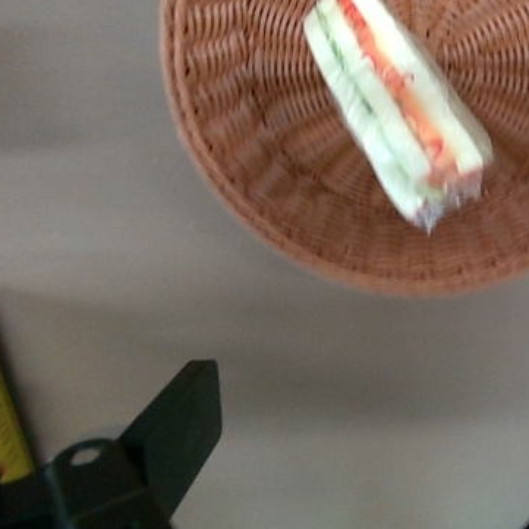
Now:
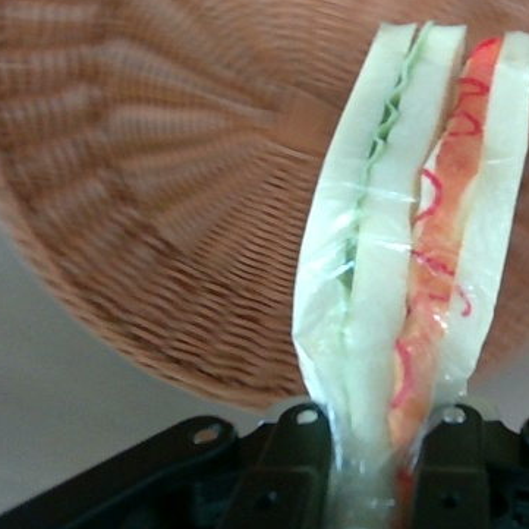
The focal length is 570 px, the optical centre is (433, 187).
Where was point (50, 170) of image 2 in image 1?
[247, 165]
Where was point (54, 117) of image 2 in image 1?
[237, 126]
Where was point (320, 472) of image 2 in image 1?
on the gripper
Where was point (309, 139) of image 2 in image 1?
hidden
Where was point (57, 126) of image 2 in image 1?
[241, 132]
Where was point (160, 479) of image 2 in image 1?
on the gripper
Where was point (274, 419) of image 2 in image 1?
on the gripper
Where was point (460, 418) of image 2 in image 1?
on the gripper
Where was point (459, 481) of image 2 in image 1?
on the gripper
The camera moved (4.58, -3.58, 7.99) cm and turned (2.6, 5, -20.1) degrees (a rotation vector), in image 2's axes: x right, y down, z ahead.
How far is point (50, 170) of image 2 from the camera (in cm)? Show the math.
Match in image 1: (247, 165)
Lens distortion: small
With the camera's turn undone = (247, 165) rotated by (-2.6, -5, 20.1) degrees = (207, 117)
Shift in x = 207 − 50 = 157 px
Pixels from centre = 207 − 433 = -226 px
Depth = (focal length × move right − pixels from centre × move ahead) / shift = (570 × 4.58 − (-226) × 7.99) / 157 = (2610.6 − (-1805.74)) / 157 = 4416.34 / 157 = 28.1 cm
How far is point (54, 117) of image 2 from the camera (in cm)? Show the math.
Match in image 1: (237, 126)
Lens distortion: small
With the camera's turn undone = (237, 126) rotated by (-2.6, -5, 20.1) degrees = (212, 76)
Shift in x = 212 − 54 = 158 px
Pixels from centre = 212 − 433 = -221 px
Depth = (focal length × move right − pixels from centre × move ahead) / shift = (570 × 4.58 − (-221) × 7.99) / 158 = (2610.6 − (-1765.79)) / 158 = 4376.39 / 158 = 27.7 cm
